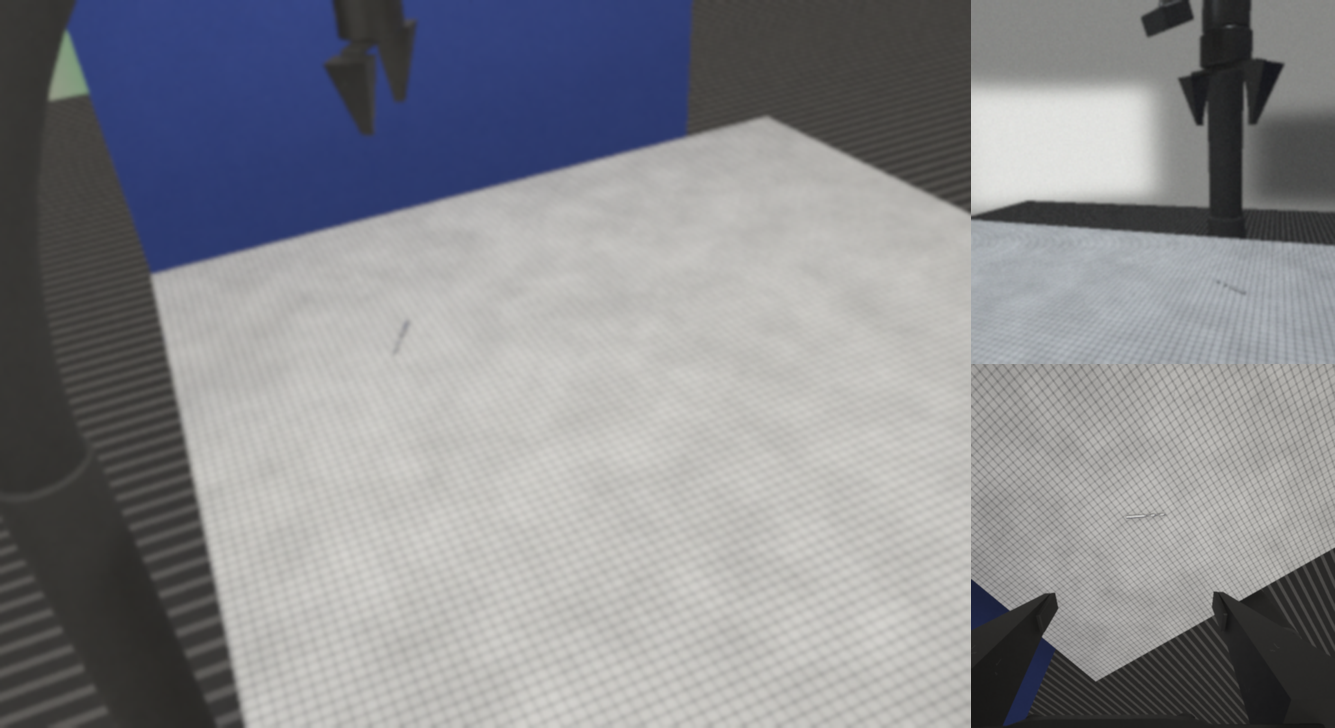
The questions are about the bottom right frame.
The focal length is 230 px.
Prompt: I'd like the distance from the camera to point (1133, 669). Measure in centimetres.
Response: 172.9

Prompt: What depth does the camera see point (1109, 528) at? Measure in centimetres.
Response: 34.6

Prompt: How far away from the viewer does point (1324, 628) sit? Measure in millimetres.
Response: 1656

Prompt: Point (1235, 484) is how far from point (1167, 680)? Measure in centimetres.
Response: 184.6

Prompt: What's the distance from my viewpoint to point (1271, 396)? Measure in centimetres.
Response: 28.9

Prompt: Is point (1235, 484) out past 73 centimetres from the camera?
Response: no

